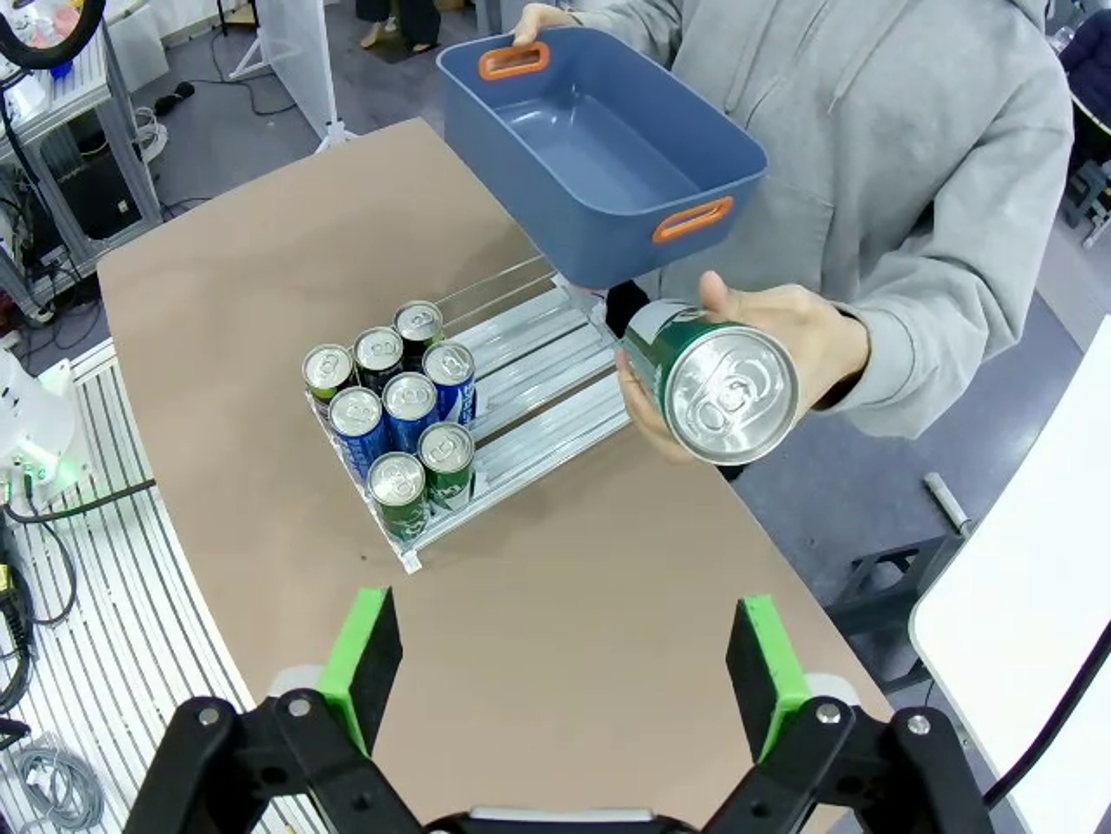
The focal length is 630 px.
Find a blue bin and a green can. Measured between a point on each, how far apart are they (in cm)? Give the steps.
Blue bin: at (618, 169), depth ~ 57.9 cm
Green can: at (394, 478), depth ~ 54.5 cm
Offset across the image ~ 36.4 cm
Depth offset = 57.9 - 54.5 = 3.4 cm
Straight-line distance = sqrt(offset across the image**2 + depth offset**2) = sqrt(36.4**2 + 3.4**2) = 36.6 cm
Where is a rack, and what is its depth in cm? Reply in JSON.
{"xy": [533, 330], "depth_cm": 79.4}
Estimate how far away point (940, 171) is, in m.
0.482
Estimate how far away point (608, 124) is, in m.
0.590
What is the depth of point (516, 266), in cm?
83.2
